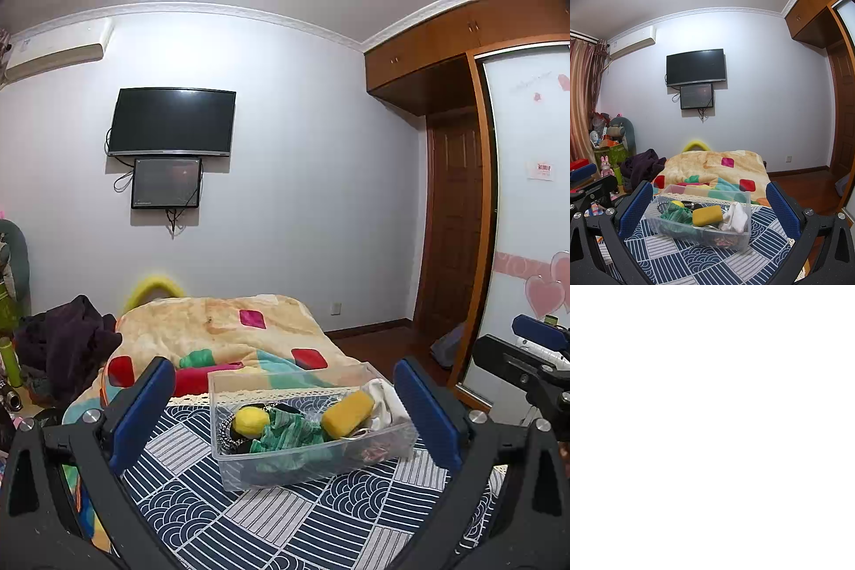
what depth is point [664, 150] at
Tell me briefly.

The depth is 1767 mm.

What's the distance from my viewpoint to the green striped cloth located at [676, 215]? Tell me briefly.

Roughly 272 mm.

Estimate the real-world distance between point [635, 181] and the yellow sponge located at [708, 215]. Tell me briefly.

Around 738 mm, point to point.

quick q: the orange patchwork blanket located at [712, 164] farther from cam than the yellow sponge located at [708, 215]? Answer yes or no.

yes

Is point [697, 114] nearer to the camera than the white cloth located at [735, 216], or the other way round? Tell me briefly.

The white cloth located at [735, 216], it seems.

